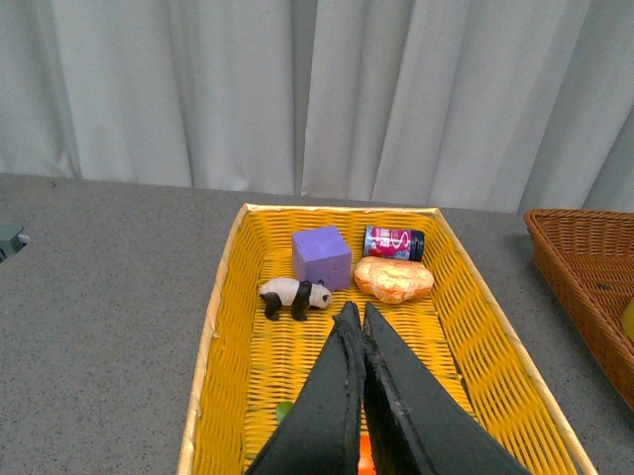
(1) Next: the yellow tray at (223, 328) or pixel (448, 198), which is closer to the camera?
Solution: the yellow tray at (223, 328)
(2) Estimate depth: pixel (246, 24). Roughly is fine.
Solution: 0.55 metres
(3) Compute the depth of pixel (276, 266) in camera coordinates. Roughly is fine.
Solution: 0.53 metres
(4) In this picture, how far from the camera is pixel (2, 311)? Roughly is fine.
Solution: 0.44 metres
